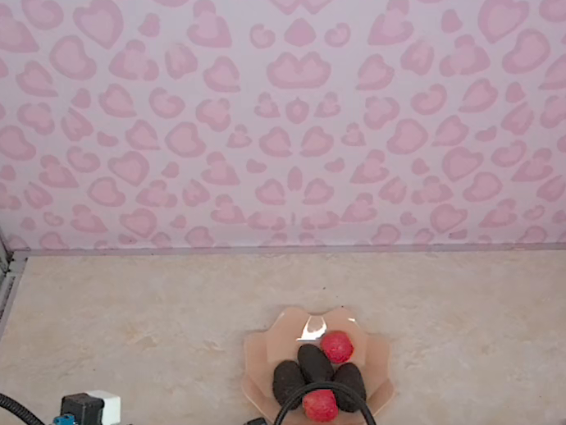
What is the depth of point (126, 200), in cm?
117.2
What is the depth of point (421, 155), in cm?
110.4
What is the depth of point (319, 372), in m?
0.995
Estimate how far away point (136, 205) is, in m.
1.184
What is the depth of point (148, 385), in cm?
104.0
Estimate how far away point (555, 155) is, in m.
1.105
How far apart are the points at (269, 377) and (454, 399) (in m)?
0.309
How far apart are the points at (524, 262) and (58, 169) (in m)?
0.906
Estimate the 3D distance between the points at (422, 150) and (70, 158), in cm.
62.9
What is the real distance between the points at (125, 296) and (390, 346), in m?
0.506
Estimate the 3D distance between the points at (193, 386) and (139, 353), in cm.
12.1
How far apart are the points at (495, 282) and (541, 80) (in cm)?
37.4
